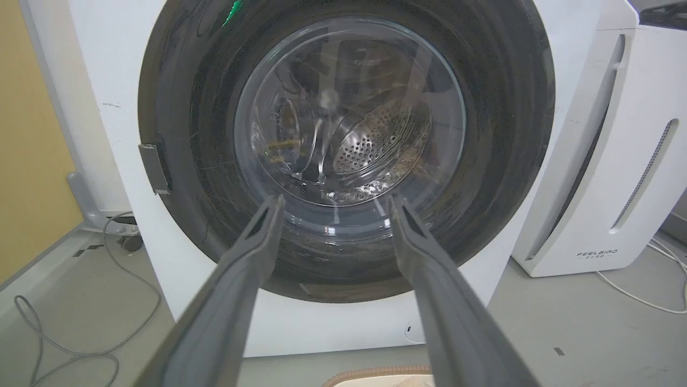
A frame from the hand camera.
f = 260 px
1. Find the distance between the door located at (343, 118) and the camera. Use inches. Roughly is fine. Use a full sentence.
In camera coordinates, the door located at (343, 118) has a depth of 15 in.
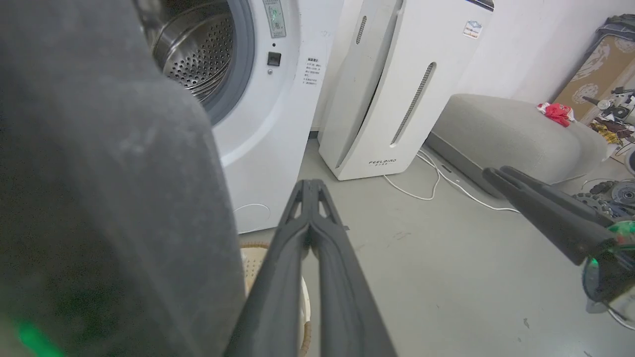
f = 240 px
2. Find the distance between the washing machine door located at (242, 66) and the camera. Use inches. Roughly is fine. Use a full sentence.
In camera coordinates, the washing machine door located at (242, 66) has a depth of 16 in.
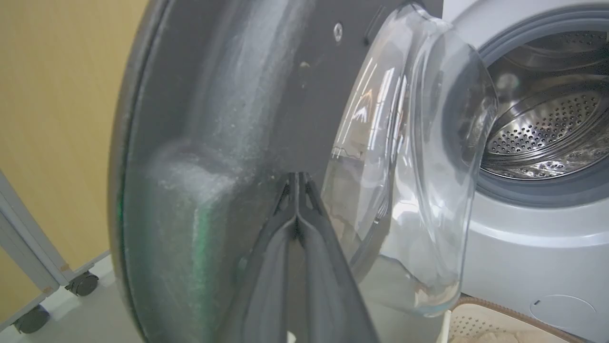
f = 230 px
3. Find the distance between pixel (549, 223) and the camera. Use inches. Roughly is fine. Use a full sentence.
In camera coordinates, pixel (549, 223) has a depth of 17 in.
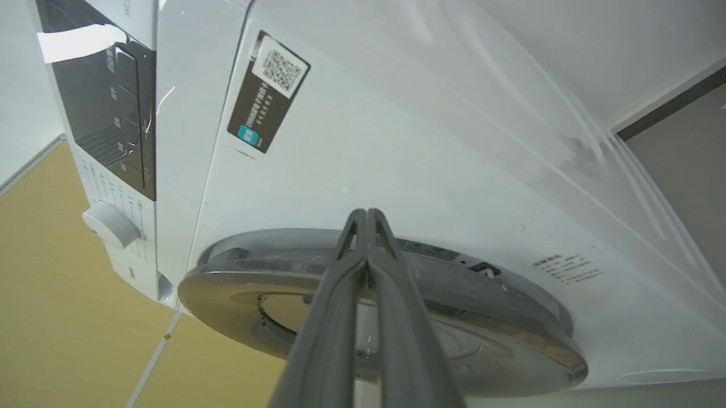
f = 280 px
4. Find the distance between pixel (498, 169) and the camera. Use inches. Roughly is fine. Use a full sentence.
In camera coordinates, pixel (498, 169) has a depth of 6 in.
